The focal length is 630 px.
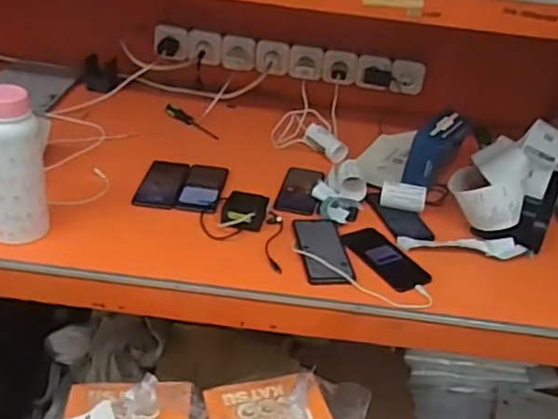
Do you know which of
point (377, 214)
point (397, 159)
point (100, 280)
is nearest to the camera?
point (100, 280)

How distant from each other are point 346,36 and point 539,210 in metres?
0.627

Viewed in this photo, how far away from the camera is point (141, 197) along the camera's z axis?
1.145 m

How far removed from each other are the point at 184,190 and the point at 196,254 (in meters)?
0.181

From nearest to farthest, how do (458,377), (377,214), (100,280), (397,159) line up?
1. (100,280)
2. (377,214)
3. (397,159)
4. (458,377)

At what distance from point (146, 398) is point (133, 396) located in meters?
0.016

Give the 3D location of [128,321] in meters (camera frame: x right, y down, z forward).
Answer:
(-0.342, 0.255, 1.461)

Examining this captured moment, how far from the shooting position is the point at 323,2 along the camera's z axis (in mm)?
1097

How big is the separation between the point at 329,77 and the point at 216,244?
2.049ft

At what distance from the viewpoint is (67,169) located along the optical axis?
121.1 centimetres

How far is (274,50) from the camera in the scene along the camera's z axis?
149.5cm

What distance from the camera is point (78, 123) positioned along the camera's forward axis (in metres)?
1.377

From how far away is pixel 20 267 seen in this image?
3.195 ft

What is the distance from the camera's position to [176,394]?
0.931m

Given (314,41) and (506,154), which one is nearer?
(506,154)

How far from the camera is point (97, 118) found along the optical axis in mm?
1407

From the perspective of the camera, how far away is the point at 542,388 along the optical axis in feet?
5.218

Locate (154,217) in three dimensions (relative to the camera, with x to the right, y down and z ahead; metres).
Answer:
(-0.214, 0.013, 1.103)

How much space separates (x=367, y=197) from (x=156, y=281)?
0.434 meters

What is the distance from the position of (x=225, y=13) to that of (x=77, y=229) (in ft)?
2.181

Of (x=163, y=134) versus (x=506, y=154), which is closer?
(x=506, y=154)

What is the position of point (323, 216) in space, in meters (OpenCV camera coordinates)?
(0.078, 0.012, 1.114)

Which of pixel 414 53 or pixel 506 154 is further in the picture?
pixel 414 53
